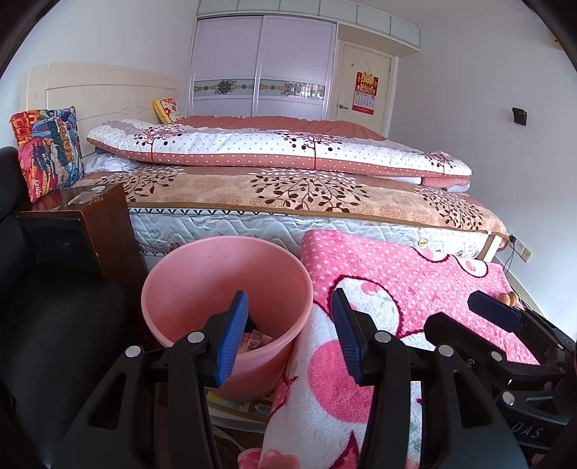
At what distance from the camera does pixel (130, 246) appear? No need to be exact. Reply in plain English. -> Close to 534 mm.
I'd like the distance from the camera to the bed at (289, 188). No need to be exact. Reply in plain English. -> Roughly 638 mm.
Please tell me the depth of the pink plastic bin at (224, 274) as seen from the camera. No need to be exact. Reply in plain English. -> Estimated at 383 mm.
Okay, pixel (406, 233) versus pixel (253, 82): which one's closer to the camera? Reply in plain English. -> It looks like pixel (406, 233) is nearer.
